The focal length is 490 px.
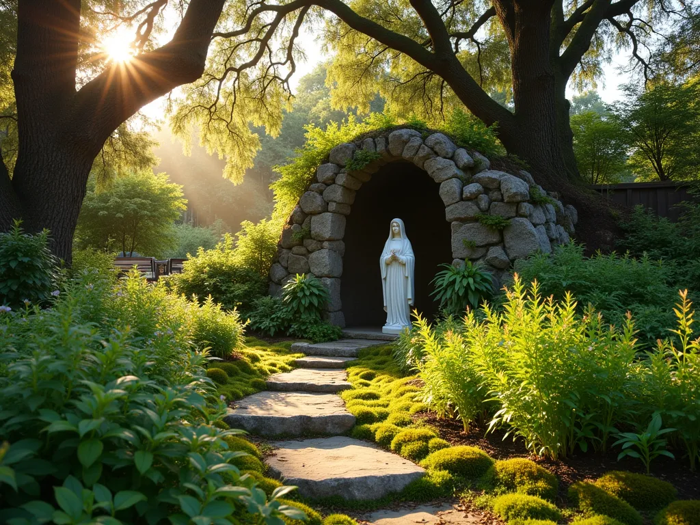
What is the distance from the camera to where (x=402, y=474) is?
10.0 feet

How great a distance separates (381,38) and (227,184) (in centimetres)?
2680

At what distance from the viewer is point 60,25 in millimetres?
6410

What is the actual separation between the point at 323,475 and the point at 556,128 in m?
8.80

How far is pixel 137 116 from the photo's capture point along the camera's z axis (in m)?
9.93

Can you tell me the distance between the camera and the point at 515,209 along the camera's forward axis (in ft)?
23.2

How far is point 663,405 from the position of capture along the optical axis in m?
2.91

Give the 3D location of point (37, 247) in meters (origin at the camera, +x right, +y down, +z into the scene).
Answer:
(-3.16, -0.16, 4.96)

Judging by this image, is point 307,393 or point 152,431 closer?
point 152,431

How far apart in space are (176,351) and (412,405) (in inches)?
81.8

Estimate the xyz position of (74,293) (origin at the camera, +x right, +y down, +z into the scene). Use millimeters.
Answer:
(-2015, 227, 3596)

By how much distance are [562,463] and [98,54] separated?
30.9ft

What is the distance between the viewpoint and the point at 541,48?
9.40 metres

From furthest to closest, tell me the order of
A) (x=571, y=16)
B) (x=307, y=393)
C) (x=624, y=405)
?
1. (x=571, y=16)
2. (x=307, y=393)
3. (x=624, y=405)

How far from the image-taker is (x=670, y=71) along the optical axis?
12.6 metres

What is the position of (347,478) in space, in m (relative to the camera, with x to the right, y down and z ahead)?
(-0.01, 1.30, 2.98)

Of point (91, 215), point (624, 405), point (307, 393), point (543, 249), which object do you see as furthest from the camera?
point (91, 215)

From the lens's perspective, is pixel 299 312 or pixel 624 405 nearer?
pixel 624 405

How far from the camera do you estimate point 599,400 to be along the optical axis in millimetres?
3045

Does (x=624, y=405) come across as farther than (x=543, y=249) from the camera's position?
No

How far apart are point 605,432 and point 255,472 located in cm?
212

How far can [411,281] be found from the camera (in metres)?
7.80

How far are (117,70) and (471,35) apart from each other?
9353mm
